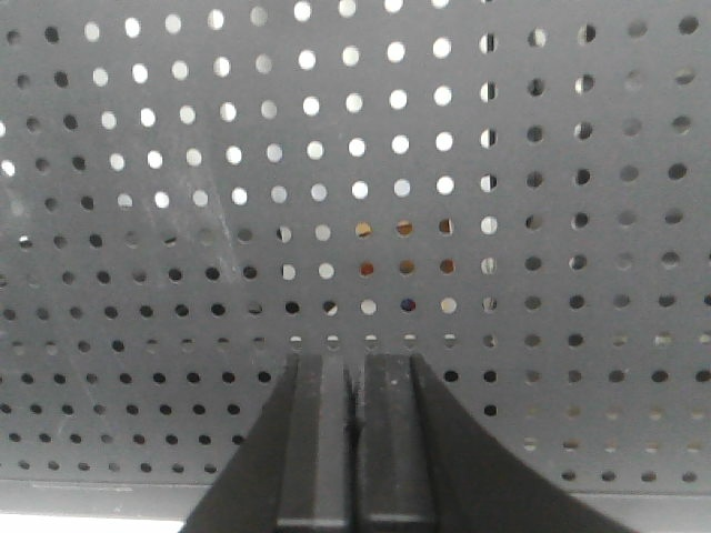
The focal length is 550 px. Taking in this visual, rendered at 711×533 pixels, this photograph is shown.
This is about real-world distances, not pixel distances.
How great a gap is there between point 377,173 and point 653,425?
0.502 ft

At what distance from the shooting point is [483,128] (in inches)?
7.79

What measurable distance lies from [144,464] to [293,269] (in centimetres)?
12.9

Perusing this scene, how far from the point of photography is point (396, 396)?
0.313ft

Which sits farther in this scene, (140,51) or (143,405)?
(143,405)

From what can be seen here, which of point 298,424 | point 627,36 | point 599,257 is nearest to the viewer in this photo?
point 298,424

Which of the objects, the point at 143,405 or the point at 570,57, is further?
the point at 143,405

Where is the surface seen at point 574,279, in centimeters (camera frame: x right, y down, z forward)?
(8.4, 1.2, 21.1)

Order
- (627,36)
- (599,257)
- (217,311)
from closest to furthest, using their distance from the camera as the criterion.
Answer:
(627,36), (599,257), (217,311)

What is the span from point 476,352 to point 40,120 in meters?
0.194

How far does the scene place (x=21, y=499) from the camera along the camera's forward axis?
0.910 ft

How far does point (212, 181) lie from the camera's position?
0.214 metres

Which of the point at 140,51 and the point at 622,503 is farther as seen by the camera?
the point at 622,503

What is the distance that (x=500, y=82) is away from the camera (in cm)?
19.3

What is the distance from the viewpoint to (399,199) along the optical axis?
20.8cm

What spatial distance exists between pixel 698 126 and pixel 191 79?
180 mm

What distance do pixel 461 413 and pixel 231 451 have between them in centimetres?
19.2

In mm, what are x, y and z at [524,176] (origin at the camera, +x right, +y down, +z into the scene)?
(62, -26, 201)

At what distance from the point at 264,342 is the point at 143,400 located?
0.066 meters

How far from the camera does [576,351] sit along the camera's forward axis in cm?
21.9

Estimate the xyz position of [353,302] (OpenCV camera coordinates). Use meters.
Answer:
(0.000, 0.022, 0.222)

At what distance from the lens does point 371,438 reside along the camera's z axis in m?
0.084

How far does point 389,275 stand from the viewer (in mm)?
217
